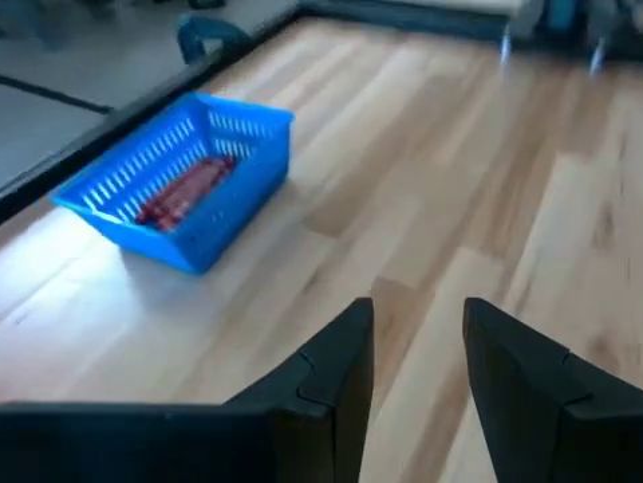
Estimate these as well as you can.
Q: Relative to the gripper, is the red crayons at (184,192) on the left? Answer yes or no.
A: yes
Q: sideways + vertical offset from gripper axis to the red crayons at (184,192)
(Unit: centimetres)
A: It's 18.0 cm to the left and 2.8 cm down.
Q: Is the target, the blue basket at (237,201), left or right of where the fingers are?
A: Left for the blue basket at (237,201).
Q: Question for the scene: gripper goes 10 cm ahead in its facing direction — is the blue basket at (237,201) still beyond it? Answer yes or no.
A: yes
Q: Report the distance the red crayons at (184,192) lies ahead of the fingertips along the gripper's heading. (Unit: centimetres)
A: Looks like 26.1 cm.
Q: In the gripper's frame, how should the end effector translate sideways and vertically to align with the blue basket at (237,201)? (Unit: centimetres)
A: The in-plane displacement from the gripper axis to the blue basket at (237,201) amounts to 12.0 cm to the left and 2.5 cm down.
